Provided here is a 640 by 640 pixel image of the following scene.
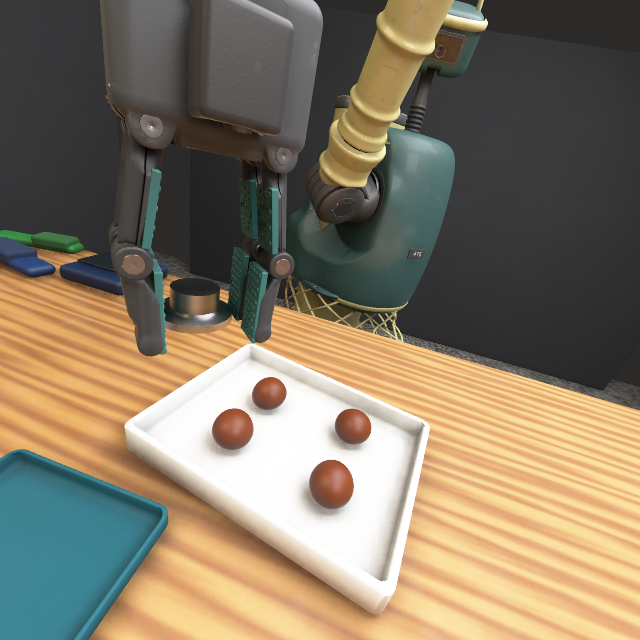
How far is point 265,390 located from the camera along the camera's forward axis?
38.7 centimetres

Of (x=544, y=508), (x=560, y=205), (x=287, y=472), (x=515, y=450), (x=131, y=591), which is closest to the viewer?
(x=131, y=591)

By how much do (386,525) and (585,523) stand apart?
241 millimetres

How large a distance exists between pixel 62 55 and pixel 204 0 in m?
1.83

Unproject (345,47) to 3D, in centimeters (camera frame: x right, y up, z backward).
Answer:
(14.6, 156.1, -182.7)

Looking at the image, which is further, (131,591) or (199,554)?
(199,554)

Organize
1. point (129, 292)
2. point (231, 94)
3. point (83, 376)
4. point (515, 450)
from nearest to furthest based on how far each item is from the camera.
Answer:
point (231, 94) → point (129, 292) → point (83, 376) → point (515, 450)

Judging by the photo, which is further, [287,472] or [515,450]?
[515,450]

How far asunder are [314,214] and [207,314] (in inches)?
34.15

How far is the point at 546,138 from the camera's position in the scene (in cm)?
176.7

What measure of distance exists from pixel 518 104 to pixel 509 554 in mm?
2196

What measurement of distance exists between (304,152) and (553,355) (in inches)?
86.26

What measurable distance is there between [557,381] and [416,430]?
7.874ft

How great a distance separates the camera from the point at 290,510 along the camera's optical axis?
296 mm

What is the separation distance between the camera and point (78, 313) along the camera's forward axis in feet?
1.74

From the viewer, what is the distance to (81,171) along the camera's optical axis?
1.49 m

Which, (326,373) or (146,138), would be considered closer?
(146,138)

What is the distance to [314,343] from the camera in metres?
0.59

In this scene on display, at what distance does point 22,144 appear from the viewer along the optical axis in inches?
48.82

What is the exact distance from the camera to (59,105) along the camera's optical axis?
1.33 metres

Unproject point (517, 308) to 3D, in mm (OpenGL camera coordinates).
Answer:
(1333, 78, -2153)

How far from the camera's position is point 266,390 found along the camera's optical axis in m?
0.39

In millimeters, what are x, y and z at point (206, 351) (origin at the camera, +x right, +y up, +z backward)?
(-179, -50, -504)
